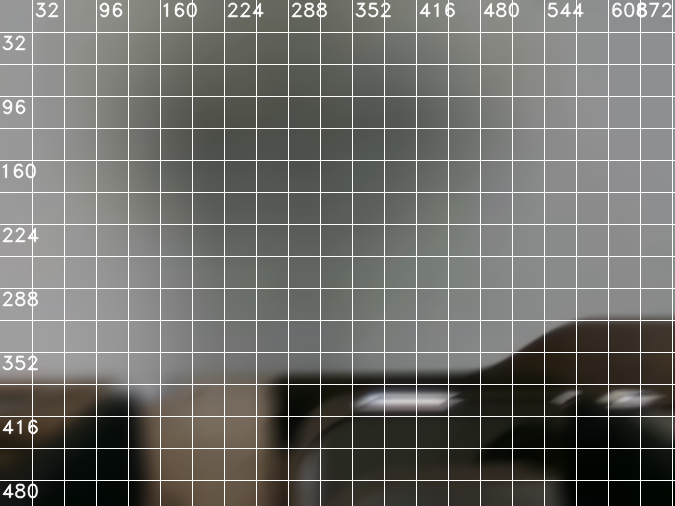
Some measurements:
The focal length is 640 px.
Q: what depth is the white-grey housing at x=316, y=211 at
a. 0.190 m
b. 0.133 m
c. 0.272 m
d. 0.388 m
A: c. 0.272 m
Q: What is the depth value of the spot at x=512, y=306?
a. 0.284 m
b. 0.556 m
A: a. 0.284 m
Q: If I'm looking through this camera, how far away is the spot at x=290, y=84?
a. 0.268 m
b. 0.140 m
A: a. 0.268 m
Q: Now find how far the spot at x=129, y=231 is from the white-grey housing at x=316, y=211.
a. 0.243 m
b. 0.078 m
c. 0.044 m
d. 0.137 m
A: b. 0.078 m
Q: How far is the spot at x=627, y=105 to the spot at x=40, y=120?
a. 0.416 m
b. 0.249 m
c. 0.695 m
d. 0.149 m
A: b. 0.249 m
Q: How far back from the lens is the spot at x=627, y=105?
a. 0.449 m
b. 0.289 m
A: b. 0.289 m
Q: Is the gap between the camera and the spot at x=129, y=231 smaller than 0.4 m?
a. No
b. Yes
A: b. Yes
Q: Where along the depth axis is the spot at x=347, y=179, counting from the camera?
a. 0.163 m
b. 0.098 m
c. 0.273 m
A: c. 0.273 m
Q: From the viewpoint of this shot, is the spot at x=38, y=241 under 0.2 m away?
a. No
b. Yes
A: a. No
